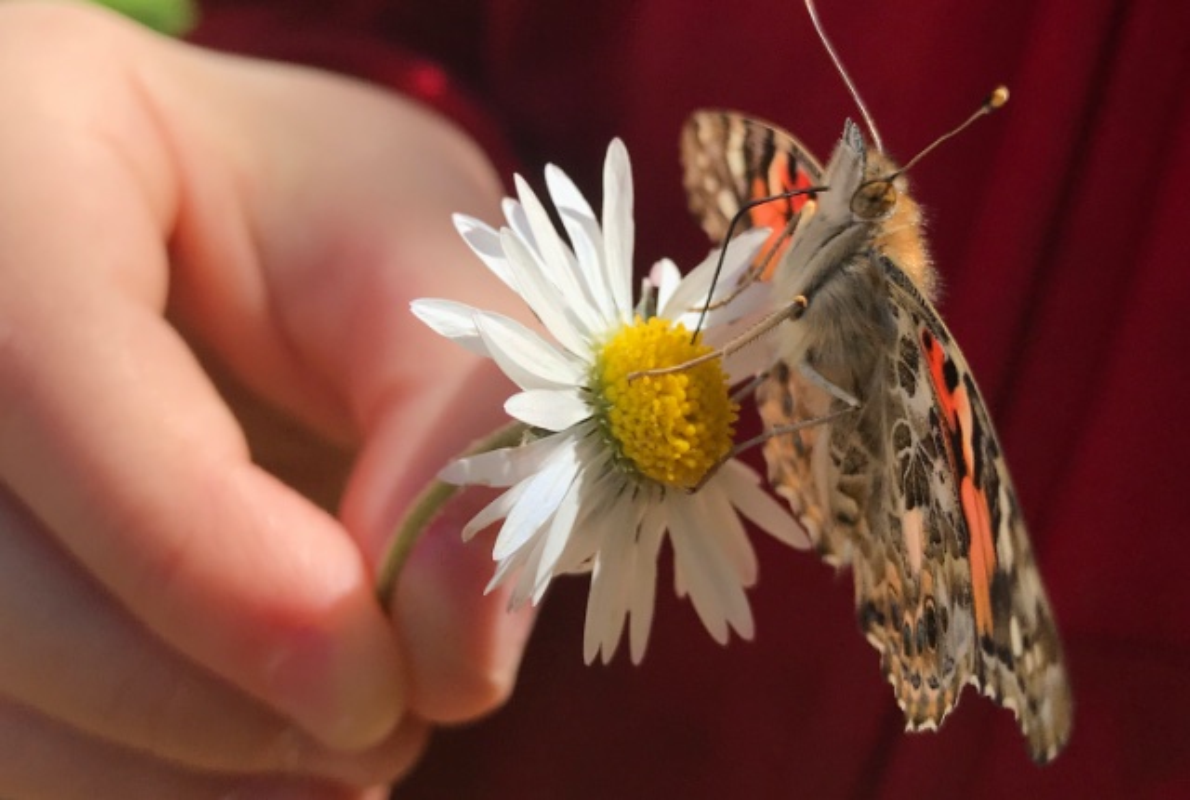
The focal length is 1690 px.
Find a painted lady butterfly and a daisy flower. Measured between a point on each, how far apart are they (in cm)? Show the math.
Painted lady butterfly: at (887, 426), depth ≈ 9.6 cm
Daisy flower: at (614, 419), depth ≈ 9.4 cm
Difference in the image plane ≈ 1.6 cm
Depth difference = 9.6 − 9.4 = 0.2 cm
Distance = √(difference in the image plane² + depth difference²) = √(1.6² + 0.2²) = 1.6 cm
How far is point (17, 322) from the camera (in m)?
0.103
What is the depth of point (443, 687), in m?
0.110
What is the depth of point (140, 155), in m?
0.115
